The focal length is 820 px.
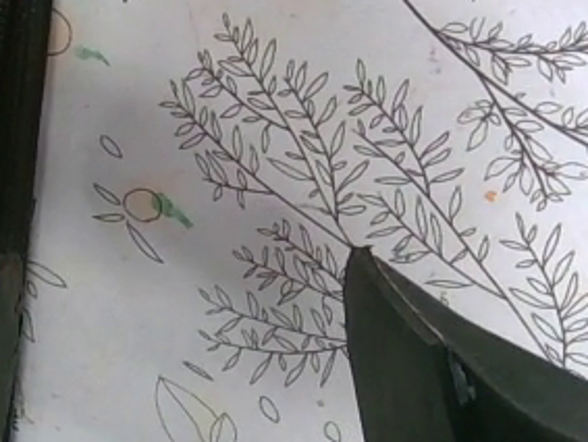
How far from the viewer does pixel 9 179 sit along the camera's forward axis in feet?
0.54

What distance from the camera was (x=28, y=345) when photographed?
0.633 feet

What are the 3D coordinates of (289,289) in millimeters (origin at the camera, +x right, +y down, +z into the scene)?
(-1, 15, 181)

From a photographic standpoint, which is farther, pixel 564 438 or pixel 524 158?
pixel 524 158

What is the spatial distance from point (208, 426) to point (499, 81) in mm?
103

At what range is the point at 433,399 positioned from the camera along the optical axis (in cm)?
10.0

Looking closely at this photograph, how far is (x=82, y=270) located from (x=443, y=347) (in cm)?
10.5

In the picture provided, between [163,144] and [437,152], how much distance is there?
0.06 meters

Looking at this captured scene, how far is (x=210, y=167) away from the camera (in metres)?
0.17

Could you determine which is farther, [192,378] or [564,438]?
[192,378]

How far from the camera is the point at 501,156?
0.542ft

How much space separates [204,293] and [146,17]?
2.45 inches

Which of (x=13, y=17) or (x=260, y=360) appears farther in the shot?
(x=260, y=360)

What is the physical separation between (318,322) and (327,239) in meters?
0.02

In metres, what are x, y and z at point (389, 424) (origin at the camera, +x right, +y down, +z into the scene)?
(0.013, 0.029, 0.122)

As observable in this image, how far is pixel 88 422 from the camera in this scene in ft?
0.66

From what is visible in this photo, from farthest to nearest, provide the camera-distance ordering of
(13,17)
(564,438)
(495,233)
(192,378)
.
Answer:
(192,378)
(495,233)
(13,17)
(564,438)

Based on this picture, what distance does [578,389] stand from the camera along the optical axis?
0.301 feet

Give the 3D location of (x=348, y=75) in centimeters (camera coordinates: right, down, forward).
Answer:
(1.0, -2.9, 16.1)

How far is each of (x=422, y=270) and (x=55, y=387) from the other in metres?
0.09

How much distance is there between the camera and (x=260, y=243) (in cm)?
17.7

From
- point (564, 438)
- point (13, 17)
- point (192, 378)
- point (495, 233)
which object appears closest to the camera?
point (564, 438)

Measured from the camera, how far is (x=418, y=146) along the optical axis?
0.543 ft
